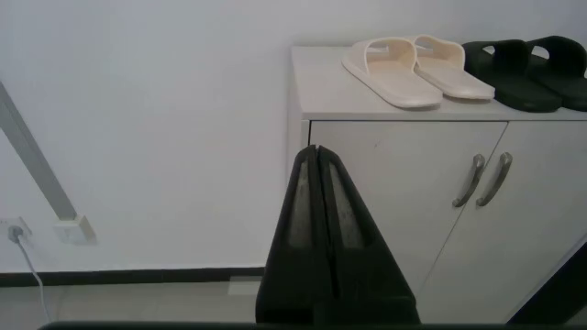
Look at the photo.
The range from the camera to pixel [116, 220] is 28 in.
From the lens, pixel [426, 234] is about 17 in away.
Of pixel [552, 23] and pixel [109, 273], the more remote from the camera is pixel [109, 273].
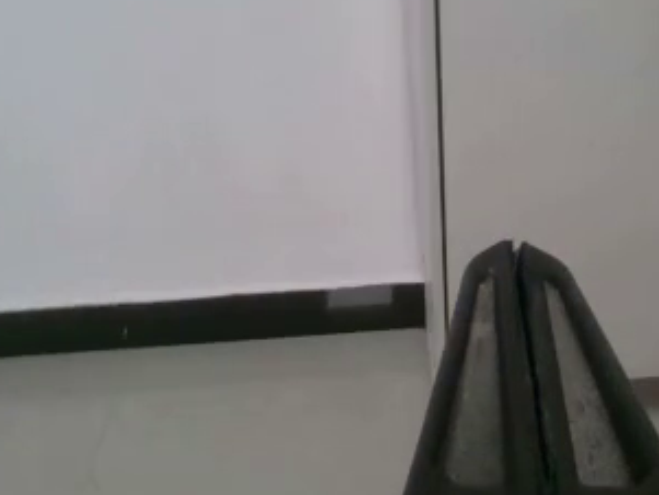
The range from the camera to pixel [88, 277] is 33 in.
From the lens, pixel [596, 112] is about 19 in away.
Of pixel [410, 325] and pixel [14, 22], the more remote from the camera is pixel [410, 325].
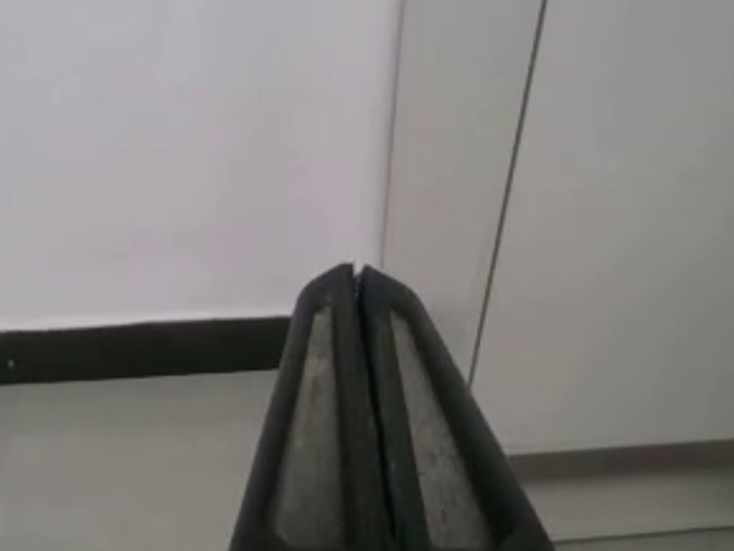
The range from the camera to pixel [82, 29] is 24 in.
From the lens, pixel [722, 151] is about 19 in away.
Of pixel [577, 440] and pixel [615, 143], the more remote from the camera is pixel [577, 440].
